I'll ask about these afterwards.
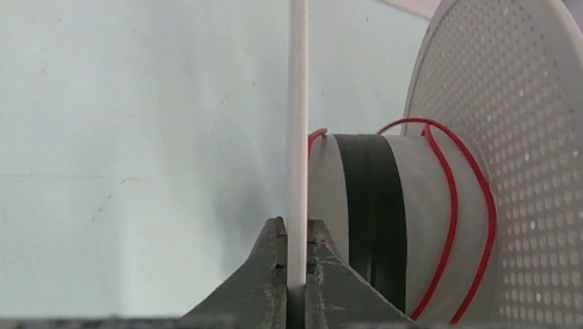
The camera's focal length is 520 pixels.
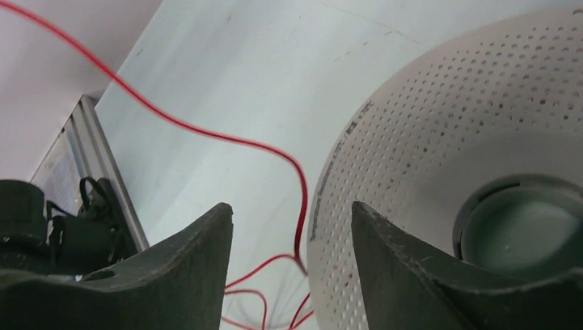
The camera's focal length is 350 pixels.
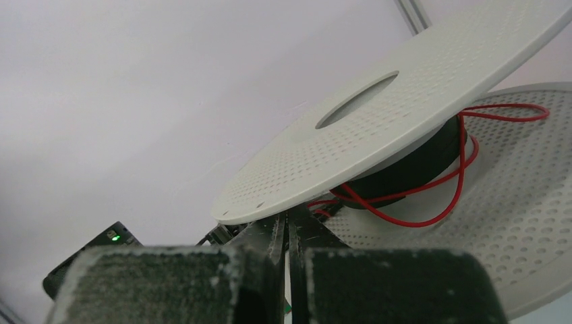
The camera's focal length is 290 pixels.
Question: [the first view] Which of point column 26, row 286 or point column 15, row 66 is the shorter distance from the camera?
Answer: point column 26, row 286

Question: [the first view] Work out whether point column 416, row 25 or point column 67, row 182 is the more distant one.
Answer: point column 416, row 25

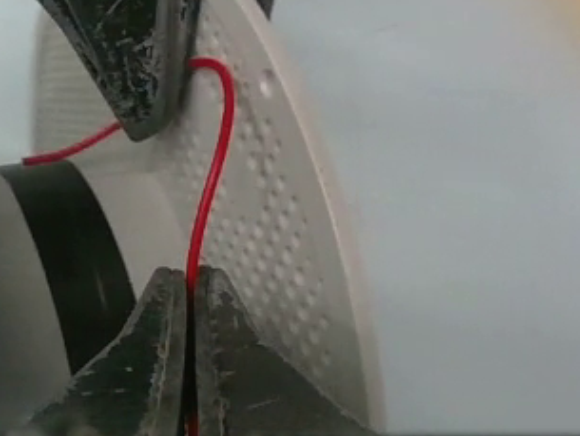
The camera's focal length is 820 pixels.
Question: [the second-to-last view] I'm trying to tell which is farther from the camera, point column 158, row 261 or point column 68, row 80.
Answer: point column 68, row 80

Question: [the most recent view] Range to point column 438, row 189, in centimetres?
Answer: 41.8

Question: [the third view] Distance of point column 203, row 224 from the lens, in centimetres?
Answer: 59.9

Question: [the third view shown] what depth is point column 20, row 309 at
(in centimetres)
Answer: 54.2

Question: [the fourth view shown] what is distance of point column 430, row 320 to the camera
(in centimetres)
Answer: 37.5

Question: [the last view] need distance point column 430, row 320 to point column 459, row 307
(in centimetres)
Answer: 1.8

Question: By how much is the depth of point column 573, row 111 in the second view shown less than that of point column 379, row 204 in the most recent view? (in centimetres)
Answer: 26.6

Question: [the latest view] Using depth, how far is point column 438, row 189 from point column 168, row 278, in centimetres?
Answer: 30.0

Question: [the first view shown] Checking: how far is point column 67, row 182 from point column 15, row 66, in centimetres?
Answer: 11.8

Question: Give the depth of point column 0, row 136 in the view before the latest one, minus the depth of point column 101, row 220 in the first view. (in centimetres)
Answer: 8.1

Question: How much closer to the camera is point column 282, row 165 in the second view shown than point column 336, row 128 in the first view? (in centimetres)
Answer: 35.6

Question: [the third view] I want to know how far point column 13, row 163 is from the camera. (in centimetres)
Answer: 52.0

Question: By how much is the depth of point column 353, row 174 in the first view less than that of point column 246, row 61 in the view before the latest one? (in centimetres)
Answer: 42.7

